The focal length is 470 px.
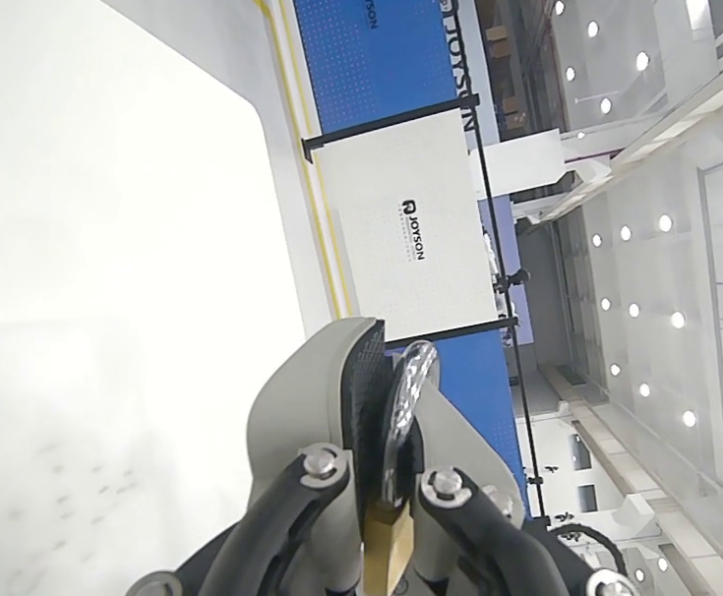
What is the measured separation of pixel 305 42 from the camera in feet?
10.45

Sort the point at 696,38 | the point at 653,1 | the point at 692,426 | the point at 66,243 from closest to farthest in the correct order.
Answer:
the point at 66,243 < the point at 696,38 < the point at 653,1 < the point at 692,426

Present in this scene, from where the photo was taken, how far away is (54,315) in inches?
11.58

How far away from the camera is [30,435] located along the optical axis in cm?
25.8

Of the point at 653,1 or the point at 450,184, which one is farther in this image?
the point at 653,1

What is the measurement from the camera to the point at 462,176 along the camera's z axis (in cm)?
303.2

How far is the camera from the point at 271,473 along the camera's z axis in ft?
0.34

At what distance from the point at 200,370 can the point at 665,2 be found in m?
5.27

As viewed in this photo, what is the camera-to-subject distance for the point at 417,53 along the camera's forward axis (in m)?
3.06

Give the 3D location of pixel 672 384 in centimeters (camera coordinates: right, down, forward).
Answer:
(366.0, 98.2, 515.5)

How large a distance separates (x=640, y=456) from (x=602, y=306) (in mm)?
2126

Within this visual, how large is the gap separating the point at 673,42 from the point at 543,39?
254.9 centimetres

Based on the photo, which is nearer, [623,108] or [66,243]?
[66,243]

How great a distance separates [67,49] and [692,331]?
229.43 inches

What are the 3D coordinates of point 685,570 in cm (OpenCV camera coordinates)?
(344.3, 286.7, 431.2)

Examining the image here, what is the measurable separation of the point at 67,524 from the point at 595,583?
299 mm

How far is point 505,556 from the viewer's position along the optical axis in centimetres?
7.0

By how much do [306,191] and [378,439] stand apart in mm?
3210

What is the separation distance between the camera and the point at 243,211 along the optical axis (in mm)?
586

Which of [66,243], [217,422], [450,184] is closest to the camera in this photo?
[66,243]

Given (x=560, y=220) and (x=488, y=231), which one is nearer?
(x=488, y=231)

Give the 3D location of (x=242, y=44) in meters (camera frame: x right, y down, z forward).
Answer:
(-0.604, -1.283, 2.603)

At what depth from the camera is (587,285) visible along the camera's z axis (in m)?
6.71
